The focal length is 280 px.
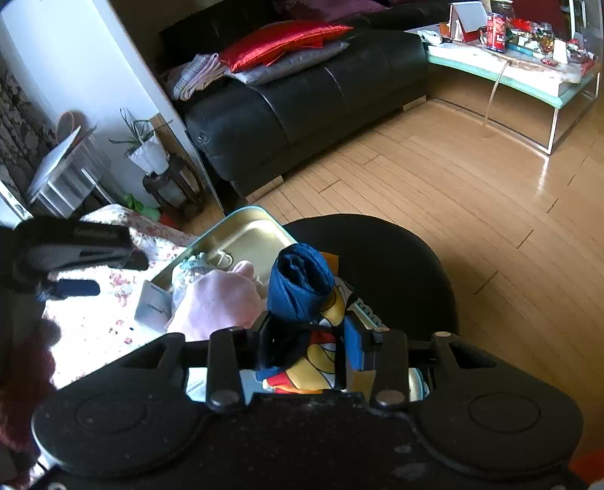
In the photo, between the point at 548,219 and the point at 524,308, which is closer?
the point at 524,308

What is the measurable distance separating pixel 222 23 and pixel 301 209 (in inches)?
58.42

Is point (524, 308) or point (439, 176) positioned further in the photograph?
point (439, 176)

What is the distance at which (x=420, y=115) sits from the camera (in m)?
1.00

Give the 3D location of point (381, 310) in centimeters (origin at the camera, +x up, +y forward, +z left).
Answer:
(-7.0, 30.5, -8.0)

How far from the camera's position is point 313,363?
0.381 ft

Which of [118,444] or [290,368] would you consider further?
[290,368]

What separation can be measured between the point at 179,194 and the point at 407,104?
1008 millimetres

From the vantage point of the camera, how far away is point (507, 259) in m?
0.56

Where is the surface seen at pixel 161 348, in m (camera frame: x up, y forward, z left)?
(-0.032, 0.077, 0.047)

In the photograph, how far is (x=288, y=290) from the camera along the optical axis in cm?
12.1

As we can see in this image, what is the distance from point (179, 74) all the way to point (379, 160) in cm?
94.3

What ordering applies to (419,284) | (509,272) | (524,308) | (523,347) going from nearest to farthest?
1. (419,284)
2. (523,347)
3. (524,308)
4. (509,272)

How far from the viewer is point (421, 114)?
1009 millimetres

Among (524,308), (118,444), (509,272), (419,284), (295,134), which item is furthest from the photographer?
(295,134)

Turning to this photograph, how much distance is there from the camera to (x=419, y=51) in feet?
2.81

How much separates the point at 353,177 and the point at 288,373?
85.0 cm

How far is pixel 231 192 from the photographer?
95.9 centimetres

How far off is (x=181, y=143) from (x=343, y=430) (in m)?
1.16

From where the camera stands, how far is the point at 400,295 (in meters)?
0.31

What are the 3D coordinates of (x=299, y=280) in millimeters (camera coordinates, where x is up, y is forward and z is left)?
(-14, 125, 5)

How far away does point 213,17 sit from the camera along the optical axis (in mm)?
1290

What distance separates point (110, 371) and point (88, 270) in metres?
0.51
